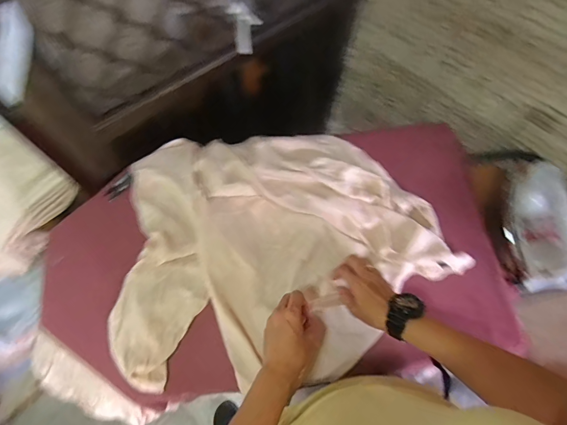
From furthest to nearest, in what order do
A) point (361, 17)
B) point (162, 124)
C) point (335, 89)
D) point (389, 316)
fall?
point (335, 89)
point (361, 17)
point (162, 124)
point (389, 316)

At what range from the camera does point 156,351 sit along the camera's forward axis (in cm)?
58.4

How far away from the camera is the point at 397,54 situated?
0.836 m

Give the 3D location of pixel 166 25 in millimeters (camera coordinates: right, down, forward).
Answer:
(-225, -360, 661)

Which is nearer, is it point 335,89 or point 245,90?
point 245,90

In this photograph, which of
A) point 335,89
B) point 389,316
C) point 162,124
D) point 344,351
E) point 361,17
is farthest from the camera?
point 335,89

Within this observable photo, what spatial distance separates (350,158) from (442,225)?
0.216m

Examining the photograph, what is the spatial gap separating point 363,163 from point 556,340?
0.661 meters

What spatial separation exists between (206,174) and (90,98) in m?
0.234

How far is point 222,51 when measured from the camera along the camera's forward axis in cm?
64.8

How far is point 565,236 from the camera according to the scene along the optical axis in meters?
0.614

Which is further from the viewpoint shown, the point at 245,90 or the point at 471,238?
the point at 245,90

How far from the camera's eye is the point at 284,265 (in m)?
0.651

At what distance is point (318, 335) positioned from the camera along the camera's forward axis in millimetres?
600

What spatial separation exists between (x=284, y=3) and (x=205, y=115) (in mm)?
292

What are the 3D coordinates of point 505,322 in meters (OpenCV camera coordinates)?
(0.390, 0.195, 0.621)

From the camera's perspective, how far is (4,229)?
107.2 centimetres

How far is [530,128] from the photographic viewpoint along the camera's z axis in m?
0.728

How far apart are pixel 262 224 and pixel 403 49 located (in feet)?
1.754

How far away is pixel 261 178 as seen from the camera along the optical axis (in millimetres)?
682

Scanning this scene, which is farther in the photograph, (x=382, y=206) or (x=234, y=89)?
(x=234, y=89)

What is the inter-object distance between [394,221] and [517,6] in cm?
41.6

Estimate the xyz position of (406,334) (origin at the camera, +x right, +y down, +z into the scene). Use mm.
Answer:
(175, 174, 499)
